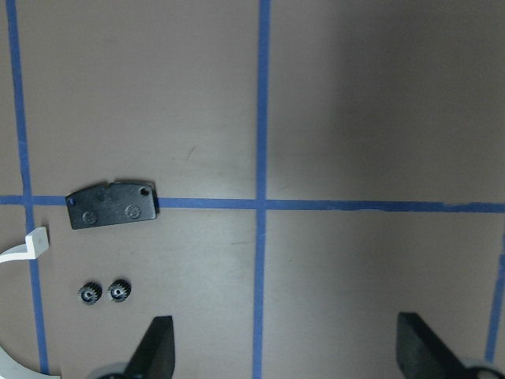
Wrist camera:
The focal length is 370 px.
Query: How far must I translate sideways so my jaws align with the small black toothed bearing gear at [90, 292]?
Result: 18.5 cm to the left
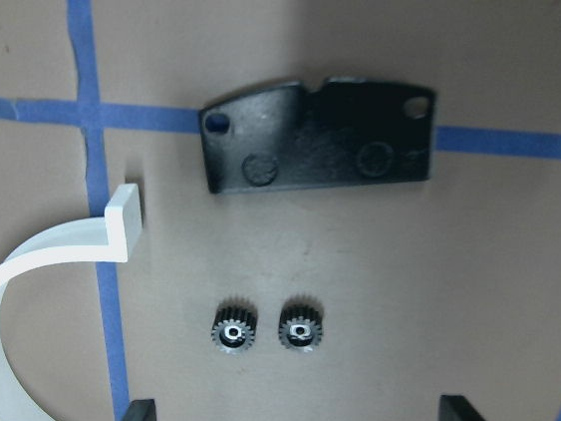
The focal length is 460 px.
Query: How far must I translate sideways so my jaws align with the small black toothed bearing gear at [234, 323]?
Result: 2.4 cm to the left
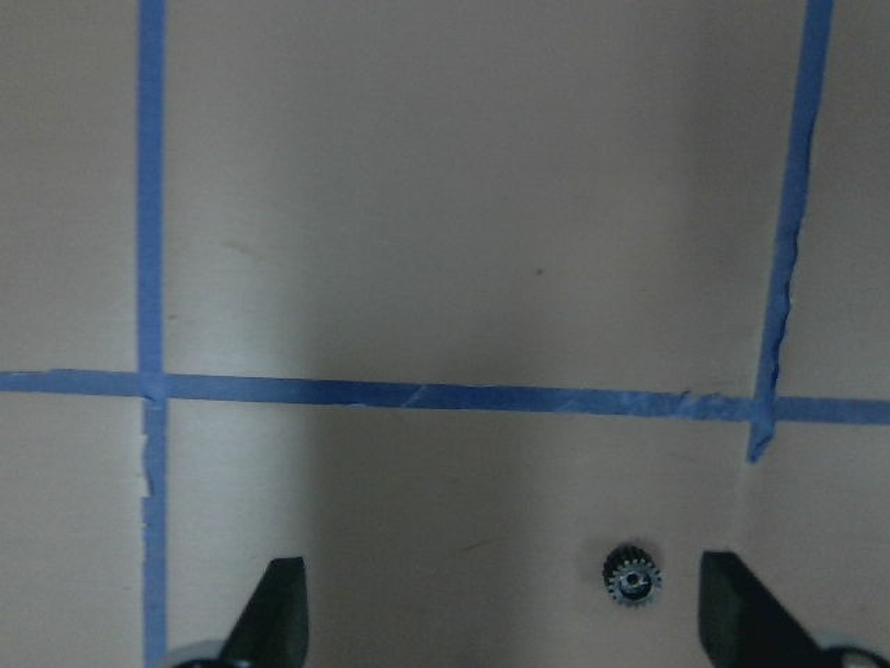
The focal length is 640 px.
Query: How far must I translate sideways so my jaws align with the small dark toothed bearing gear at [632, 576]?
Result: 6.2 cm to the right
